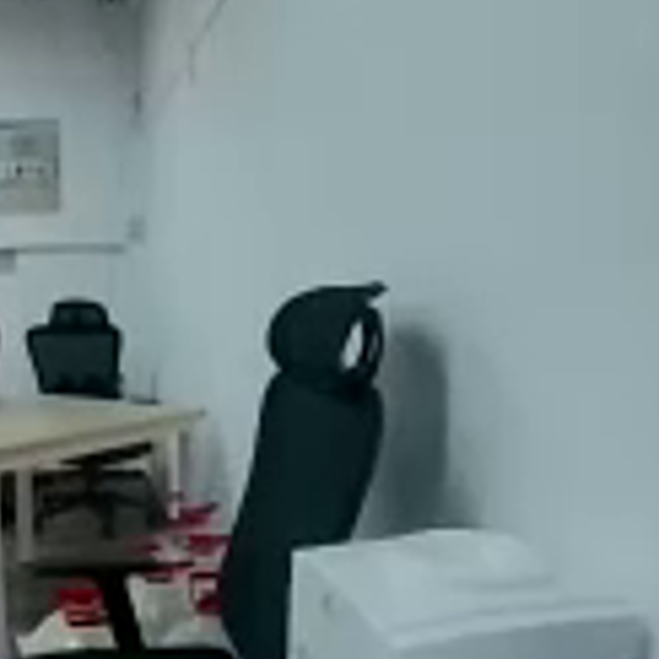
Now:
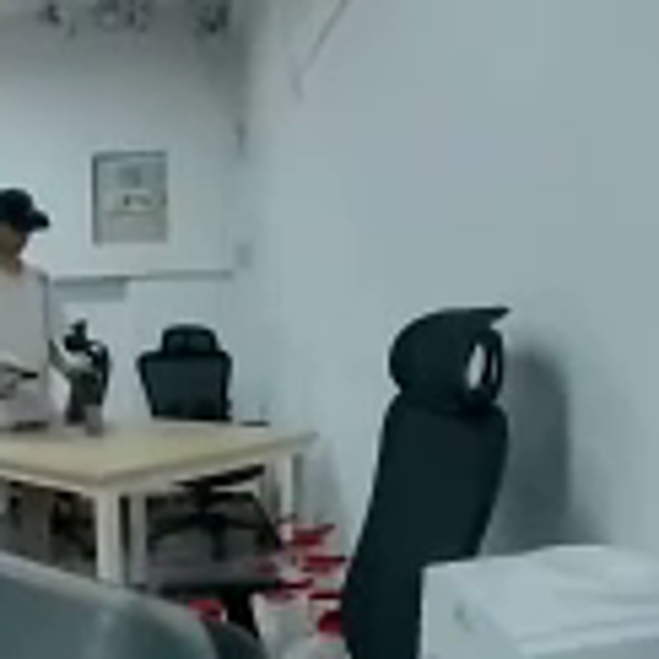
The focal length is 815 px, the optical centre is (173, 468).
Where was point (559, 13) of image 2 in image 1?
out of view
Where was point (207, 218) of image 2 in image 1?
[101, 190]
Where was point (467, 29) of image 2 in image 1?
[358, 1]
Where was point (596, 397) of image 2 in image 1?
[476, 377]
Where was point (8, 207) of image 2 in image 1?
out of view
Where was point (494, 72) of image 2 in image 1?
[383, 45]
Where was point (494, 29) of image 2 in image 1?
[385, 1]
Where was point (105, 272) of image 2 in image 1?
out of view
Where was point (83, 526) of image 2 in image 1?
out of view
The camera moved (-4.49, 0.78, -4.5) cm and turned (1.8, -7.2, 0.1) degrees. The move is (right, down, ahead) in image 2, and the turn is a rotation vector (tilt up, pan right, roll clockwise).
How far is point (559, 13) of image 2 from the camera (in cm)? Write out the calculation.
Match in image 1: out of view, so can't triangulate
Depth ≈ 111.7 cm
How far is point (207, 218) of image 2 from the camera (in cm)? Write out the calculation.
Match in image 1: (101, 190)
Lens distortion: too large to triangulate
Depth ≈ 489.1 cm
